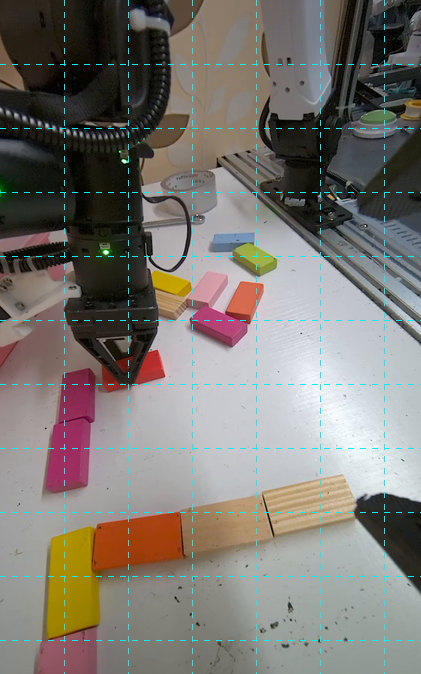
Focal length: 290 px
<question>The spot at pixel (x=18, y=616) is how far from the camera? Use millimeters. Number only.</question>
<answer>185</answer>
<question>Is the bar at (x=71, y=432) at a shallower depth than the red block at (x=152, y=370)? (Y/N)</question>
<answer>Y</answer>
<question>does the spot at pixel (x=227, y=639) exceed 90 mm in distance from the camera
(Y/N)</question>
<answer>Y</answer>
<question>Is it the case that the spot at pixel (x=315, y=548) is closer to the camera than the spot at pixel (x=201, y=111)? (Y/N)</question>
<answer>Y</answer>
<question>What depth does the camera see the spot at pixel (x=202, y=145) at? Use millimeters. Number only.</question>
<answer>712</answer>
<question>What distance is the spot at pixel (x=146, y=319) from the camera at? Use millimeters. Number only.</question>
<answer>252</answer>
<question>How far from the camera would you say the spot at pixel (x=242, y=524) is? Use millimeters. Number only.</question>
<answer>198</answer>
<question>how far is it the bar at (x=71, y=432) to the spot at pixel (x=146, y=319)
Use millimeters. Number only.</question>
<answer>124</answer>
